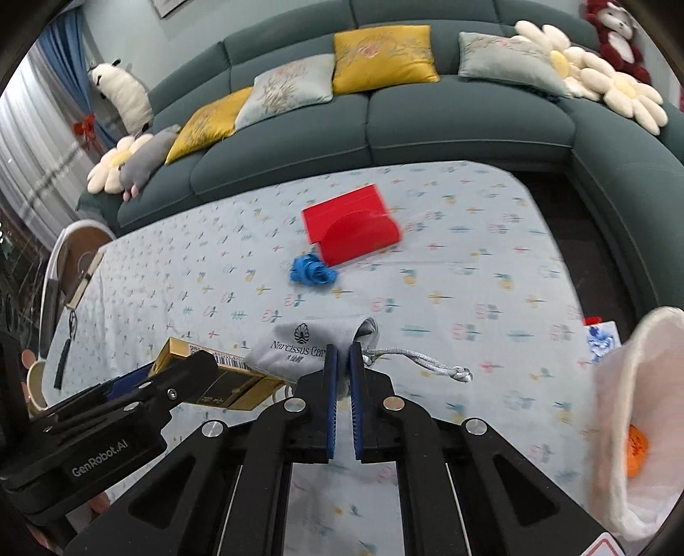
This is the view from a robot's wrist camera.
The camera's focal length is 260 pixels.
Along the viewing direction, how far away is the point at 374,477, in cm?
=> It's about 16 centimetres away.
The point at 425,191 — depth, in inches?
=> The depth is 13 inches.
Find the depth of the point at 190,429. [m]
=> 0.22 metres, roughly.
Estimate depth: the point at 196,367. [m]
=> 0.12 metres or so.
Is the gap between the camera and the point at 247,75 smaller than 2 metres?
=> Yes
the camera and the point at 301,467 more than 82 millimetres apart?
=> Yes
